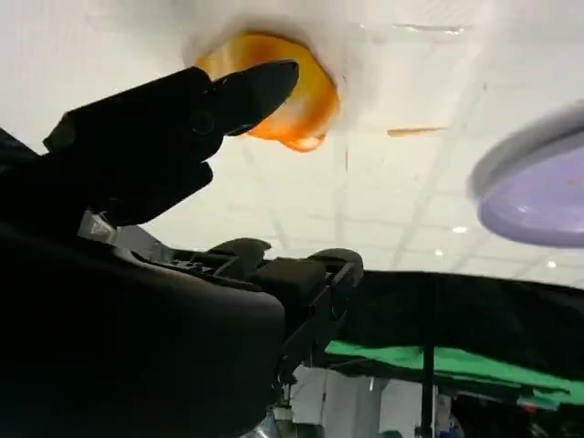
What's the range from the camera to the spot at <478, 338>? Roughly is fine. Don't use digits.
Eight hundred thirty-three millimetres.
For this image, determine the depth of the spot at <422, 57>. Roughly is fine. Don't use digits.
Two hundred eleven millimetres.
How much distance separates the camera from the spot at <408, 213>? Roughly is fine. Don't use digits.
Four hundred six millimetres.
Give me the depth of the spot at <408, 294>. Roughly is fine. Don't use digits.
Eight hundred ninety-nine millimetres.
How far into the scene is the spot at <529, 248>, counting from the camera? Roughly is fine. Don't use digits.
Four hundred thirty-eight millimetres.
